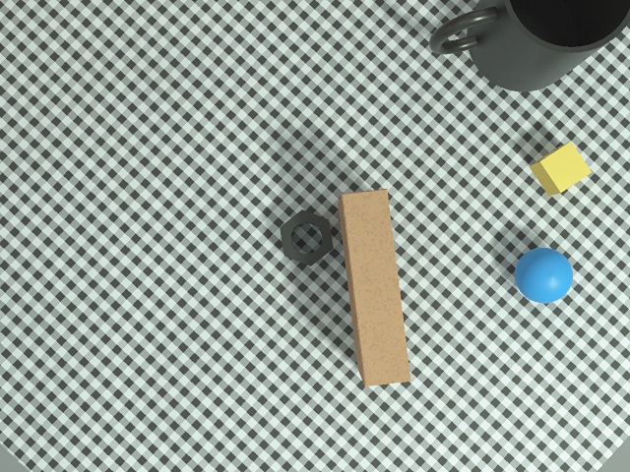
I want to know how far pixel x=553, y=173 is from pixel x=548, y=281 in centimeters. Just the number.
8.4
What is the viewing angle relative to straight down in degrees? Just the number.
2
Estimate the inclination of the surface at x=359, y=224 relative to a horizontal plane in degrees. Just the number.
0
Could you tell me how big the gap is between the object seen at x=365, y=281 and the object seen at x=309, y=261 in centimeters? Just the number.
0.8
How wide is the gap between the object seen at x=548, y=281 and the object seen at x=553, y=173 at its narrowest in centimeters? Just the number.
4.3
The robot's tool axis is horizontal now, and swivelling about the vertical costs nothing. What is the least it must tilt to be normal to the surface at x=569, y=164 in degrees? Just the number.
90
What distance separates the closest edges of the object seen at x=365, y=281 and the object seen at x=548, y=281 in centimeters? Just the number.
9.6
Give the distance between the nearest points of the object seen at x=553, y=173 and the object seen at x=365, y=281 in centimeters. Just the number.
12.4
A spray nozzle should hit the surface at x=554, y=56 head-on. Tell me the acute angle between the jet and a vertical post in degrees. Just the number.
90
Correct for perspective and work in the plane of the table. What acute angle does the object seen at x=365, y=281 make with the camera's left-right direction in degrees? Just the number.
83
